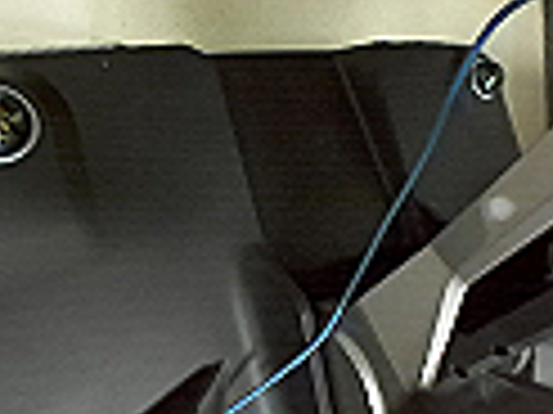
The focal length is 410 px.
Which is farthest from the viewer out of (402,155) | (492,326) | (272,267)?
(402,155)

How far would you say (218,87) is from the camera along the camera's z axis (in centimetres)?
35.2

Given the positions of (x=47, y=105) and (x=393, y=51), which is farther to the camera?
(x=393, y=51)

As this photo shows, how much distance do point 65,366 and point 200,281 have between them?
10.5 centimetres

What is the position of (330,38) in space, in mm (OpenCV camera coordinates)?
(103, -321, 773)

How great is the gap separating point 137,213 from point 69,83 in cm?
10.8

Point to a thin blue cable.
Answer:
[402,204]

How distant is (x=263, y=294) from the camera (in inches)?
12.58

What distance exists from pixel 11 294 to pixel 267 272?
17.5 centimetres

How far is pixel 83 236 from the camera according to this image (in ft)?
0.97

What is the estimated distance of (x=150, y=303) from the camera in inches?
12.00

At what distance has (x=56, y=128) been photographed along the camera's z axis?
0.30 metres

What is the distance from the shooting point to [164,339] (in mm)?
303

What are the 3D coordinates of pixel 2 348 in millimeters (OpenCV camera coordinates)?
(-177, 92, 268)

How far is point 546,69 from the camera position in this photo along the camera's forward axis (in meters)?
1.14

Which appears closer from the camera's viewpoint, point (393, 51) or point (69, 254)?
point (69, 254)

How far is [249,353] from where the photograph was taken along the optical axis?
31.8cm

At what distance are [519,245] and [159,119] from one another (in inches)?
10.64
